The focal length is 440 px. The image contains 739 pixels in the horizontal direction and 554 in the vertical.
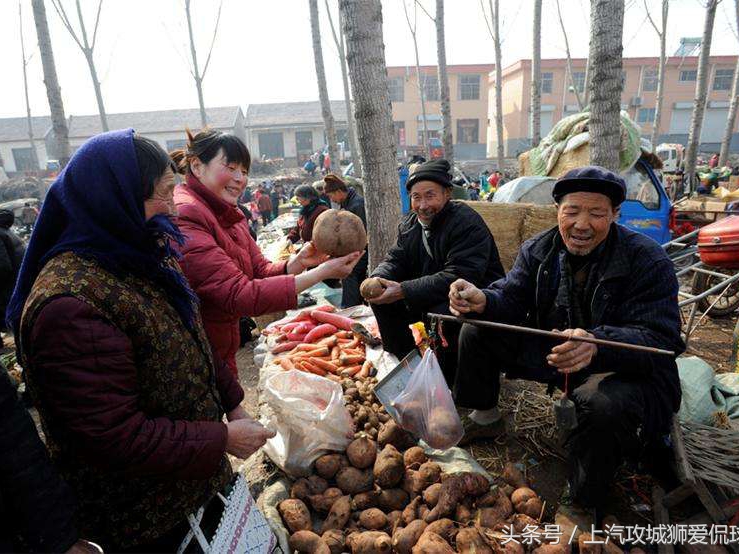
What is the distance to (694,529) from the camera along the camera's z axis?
2.04 metres

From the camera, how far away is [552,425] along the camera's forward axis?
2944mm

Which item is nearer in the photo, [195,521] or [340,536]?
[195,521]

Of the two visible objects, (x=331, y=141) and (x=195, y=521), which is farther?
(x=331, y=141)

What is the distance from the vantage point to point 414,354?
2865 millimetres

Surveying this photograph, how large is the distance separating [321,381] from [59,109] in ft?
24.6

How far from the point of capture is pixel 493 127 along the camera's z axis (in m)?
36.9

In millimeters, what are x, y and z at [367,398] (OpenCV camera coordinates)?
(-15, 838, 3014)

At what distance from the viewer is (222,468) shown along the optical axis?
5.36 feet

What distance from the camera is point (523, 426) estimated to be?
2.94 meters

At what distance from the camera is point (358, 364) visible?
12.1 feet

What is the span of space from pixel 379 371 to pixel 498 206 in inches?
112

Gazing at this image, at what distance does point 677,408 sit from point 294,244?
20.8ft

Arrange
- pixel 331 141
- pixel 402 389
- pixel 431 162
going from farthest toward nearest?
pixel 331 141
pixel 431 162
pixel 402 389

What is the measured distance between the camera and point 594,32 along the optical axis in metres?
4.43

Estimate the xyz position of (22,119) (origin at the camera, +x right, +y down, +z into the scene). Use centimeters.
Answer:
(-3324, -1508, 4145)

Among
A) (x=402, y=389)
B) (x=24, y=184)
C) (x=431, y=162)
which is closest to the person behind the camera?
(x=402, y=389)

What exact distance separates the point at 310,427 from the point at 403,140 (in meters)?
37.3

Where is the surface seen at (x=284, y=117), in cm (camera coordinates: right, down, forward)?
(-764, -1430, 3910)

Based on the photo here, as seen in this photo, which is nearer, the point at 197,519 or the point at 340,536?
the point at 197,519

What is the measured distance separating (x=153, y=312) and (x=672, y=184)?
47.7 feet

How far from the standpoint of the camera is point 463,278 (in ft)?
10.3

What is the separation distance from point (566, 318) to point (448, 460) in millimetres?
1061
